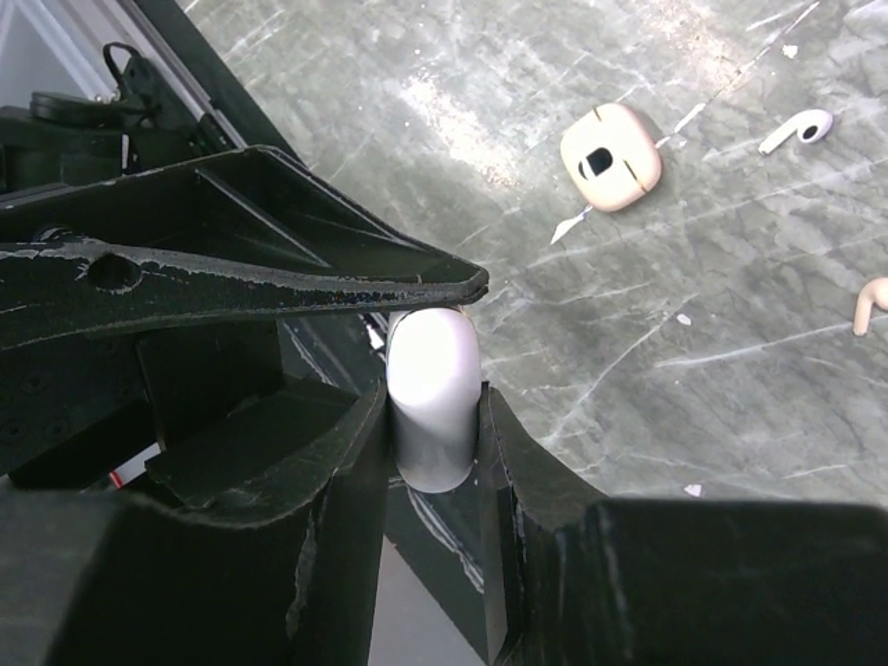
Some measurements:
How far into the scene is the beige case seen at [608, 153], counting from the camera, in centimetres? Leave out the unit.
28.8

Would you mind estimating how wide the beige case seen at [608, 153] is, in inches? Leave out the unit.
1.7

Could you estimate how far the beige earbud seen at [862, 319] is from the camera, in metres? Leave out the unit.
0.271

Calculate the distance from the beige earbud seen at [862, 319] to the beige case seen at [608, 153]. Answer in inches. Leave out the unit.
6.0

